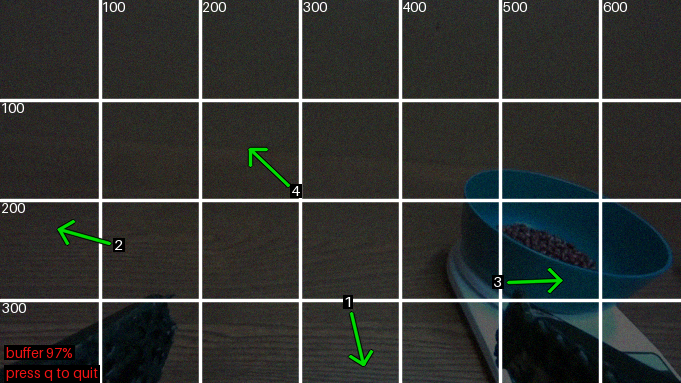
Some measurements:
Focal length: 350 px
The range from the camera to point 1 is 270 millimeters.
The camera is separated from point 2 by 364 millimeters.
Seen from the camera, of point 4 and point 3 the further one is point 4.
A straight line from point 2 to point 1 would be 344 millimeters long.
